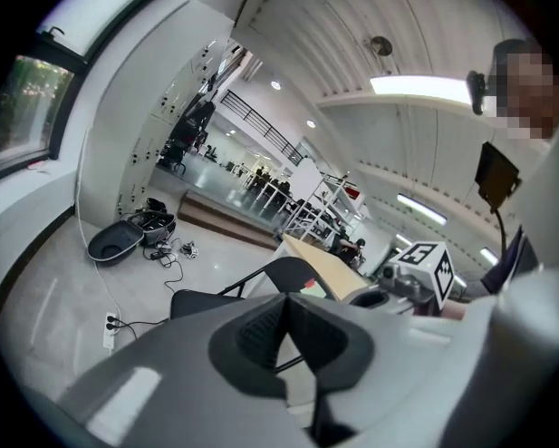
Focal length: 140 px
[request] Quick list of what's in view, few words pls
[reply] window, lockers, black tub, cables, power strip, chair, wooden tabletop, marker cube, ceiling lights, person
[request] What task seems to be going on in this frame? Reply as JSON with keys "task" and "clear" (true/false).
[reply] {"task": "no manipulation evident, gripper is just facing an open indoor workspace", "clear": false}
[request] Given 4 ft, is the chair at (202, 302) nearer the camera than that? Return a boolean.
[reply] True
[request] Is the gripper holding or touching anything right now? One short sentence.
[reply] It doesn't appear to be holding anything.
